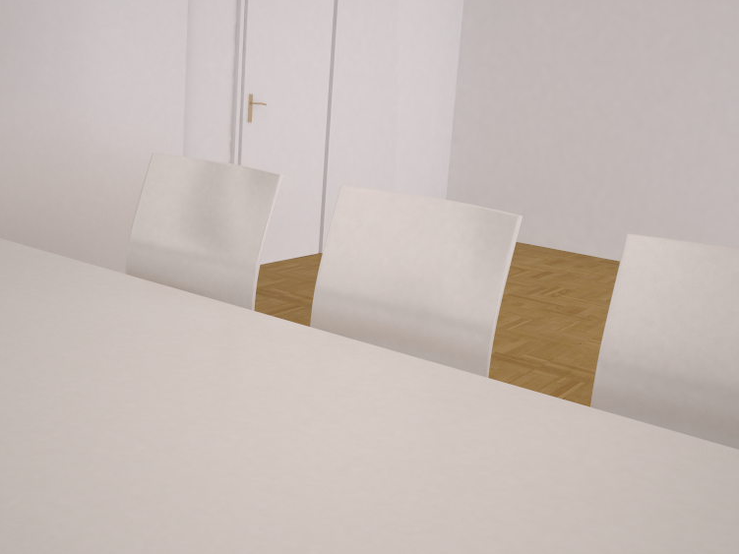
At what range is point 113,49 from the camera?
3.99 m

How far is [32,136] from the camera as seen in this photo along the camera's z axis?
375cm

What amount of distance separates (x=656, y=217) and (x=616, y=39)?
128 cm

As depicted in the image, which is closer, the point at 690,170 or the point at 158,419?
the point at 158,419

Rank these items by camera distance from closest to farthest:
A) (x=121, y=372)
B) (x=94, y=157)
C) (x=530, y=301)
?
(x=121, y=372), (x=94, y=157), (x=530, y=301)

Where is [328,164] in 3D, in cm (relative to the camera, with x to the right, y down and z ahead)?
(-27, -73, 563)

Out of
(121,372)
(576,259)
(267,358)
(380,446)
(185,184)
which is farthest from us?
(576,259)

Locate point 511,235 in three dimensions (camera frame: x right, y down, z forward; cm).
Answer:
(29, -9, 180)

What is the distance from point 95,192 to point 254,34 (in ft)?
4.60

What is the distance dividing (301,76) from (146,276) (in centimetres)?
311

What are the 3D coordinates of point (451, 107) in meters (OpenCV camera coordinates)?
(0.64, -1.33, 6.79)

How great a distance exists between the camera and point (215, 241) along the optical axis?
89.8 inches

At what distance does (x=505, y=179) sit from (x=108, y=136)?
11.2 ft

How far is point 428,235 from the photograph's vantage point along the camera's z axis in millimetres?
1944

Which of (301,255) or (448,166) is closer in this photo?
(301,255)

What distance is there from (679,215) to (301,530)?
5496 mm

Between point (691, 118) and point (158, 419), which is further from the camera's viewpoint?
point (691, 118)

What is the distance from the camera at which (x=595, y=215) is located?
20.6 ft

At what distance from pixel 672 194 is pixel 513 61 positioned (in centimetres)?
156

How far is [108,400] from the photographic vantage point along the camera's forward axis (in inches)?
48.3

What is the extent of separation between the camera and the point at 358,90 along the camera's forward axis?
5784 millimetres

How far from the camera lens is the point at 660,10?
5771mm

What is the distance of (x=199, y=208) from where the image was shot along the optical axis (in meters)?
2.33
